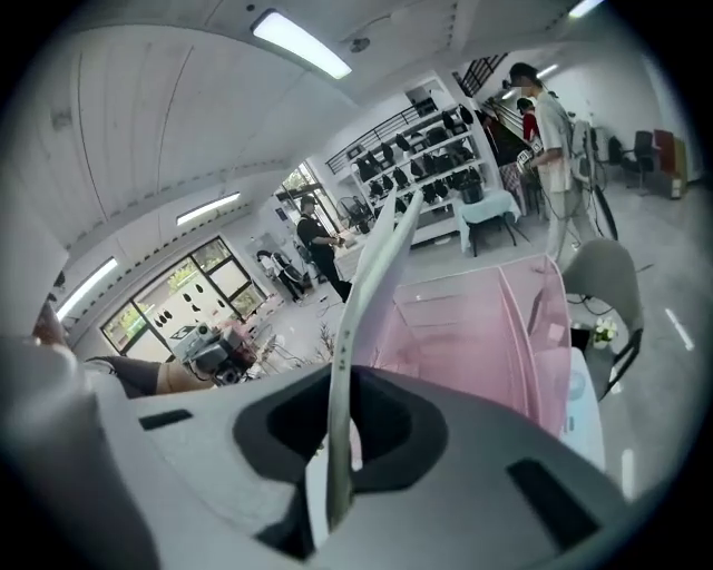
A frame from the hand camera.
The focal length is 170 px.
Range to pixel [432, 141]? Approximately 177.8 cm.
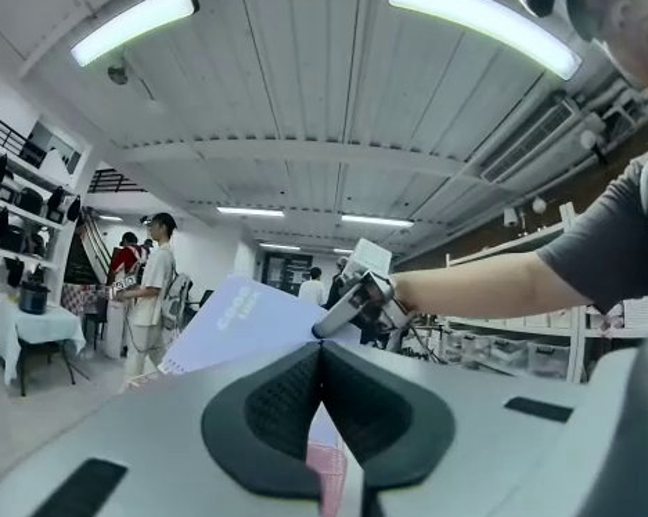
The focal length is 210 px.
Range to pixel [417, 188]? Approximately 284.3 cm.
